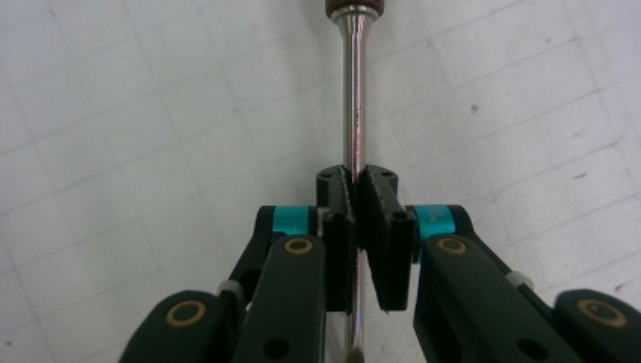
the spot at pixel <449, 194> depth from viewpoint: 4.5 inches
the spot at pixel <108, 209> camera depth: 4.5 inches
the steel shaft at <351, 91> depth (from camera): 3.8 inches
